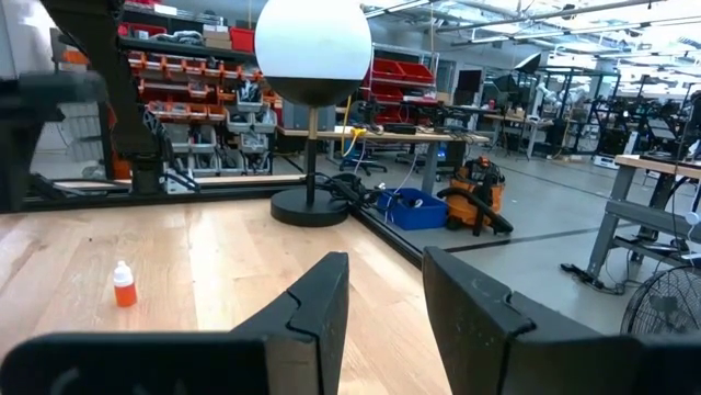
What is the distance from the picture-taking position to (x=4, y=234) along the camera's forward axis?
0.52m

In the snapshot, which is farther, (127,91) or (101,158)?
(101,158)

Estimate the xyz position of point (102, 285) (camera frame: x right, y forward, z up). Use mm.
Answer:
(-296, 415, -102)

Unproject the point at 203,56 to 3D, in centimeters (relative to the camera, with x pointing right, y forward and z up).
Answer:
(-95.9, 225.1, 91.0)

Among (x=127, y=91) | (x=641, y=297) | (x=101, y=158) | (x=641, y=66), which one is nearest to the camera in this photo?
(x=127, y=91)

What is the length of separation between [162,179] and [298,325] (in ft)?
2.40

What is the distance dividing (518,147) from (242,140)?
14.295ft

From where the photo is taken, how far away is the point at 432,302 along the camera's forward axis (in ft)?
0.31

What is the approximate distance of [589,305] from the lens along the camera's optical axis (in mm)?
2005

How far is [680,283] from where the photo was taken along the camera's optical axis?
1.47m

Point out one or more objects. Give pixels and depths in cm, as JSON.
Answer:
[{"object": "small orange dropper bottle", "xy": [124, 284], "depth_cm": 38.0}]

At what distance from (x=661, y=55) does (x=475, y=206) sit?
453.7cm

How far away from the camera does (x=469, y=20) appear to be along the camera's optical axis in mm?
5223

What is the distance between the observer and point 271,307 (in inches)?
2.63

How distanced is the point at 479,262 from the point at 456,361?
8.148 feet

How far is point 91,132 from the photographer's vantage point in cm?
252.8

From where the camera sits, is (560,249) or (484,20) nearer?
(560,249)

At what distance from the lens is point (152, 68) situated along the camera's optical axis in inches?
83.46
